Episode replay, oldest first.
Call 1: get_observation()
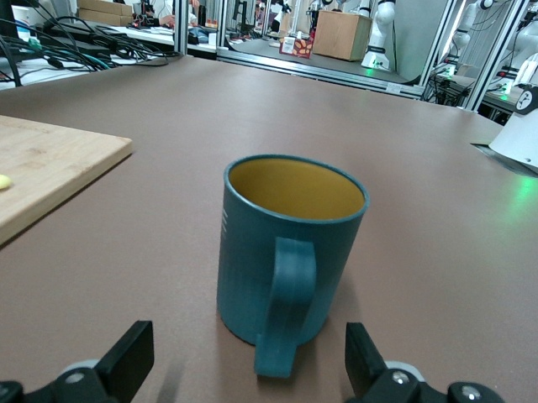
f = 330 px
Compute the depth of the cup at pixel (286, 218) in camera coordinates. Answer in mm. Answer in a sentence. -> Along the camera's viewing axis, the cup at pixel (286, 218) is 142 mm out.
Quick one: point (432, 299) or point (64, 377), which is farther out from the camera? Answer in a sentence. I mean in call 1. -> Between point (64, 377) and point (432, 299), the more distant from the lens is point (432, 299).
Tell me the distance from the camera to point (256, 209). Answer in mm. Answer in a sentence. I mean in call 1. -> The depth at point (256, 209) is 146 mm.
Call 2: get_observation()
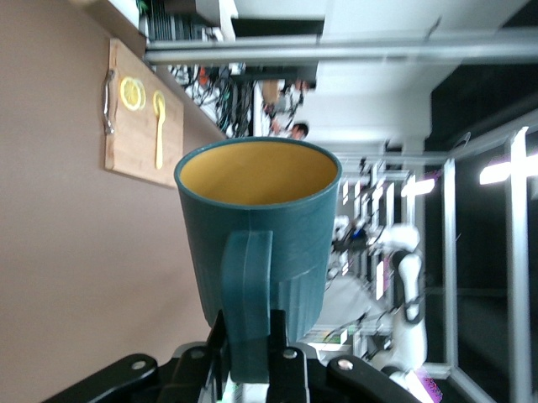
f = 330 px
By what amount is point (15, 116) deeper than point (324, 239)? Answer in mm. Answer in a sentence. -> Depth-wise, point (15, 116) exceeds point (324, 239) by 251 mm.
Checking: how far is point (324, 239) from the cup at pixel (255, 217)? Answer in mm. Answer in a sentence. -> The actual distance between point (324, 239) and the cup at pixel (255, 217) is close to 34 mm.
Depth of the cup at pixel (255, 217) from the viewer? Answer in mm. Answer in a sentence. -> The camera is separated from the cup at pixel (255, 217) by 122 mm.
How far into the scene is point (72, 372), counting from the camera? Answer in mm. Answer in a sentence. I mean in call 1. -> In camera coordinates, point (72, 372) has a depth of 103 mm.
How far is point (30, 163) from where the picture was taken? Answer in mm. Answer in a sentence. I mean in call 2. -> The distance between the camera and point (30, 163) comes out to 413 mm.
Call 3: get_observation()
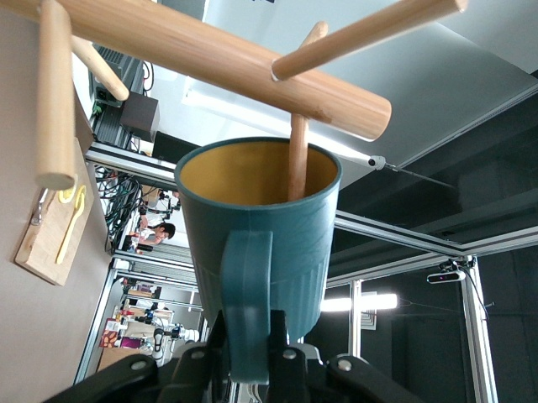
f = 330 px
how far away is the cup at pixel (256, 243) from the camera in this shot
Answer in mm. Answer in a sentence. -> The z-distance from the camera to the cup at pixel (256, 243) is 119 mm.
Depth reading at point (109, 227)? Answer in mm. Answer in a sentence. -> The z-distance from the camera to point (109, 227) is 1398 mm.
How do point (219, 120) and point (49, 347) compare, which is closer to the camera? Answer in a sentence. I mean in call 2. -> In the comparison between point (219, 120) and point (49, 347), the closer to the camera is point (49, 347).
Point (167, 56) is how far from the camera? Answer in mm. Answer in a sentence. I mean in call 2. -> Seen from the camera, point (167, 56) lies at a depth of 708 mm.
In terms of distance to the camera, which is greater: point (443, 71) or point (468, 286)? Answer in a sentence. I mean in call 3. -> Ranking point (443, 71) and point (468, 286) by depth, the farther comes out as point (443, 71).
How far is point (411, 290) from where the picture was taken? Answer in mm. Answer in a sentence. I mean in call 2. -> The estimated depth of point (411, 290) from the camera is 1116 mm.
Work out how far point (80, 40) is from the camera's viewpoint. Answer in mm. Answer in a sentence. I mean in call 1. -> Point (80, 40) appears at a camera distance of 1001 mm.
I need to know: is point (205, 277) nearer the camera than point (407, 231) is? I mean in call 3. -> yes
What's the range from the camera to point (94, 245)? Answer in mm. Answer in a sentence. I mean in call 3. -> Point (94, 245) has a depth from the camera of 1162 mm.
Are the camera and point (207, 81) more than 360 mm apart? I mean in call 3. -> no
